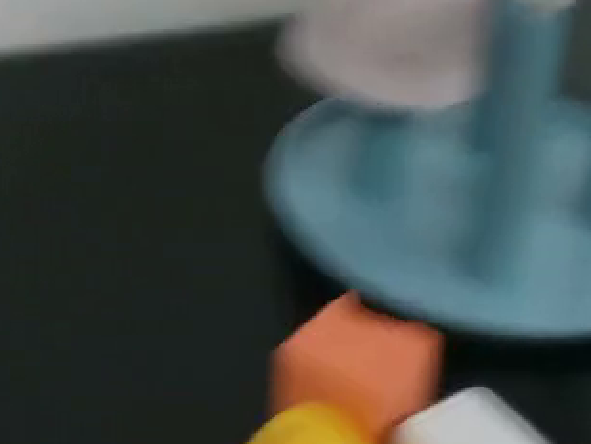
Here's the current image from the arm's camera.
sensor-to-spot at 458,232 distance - 502 millimeters
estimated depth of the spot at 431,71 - 443 millimeters
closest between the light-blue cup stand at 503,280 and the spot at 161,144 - The light-blue cup stand at 503,280
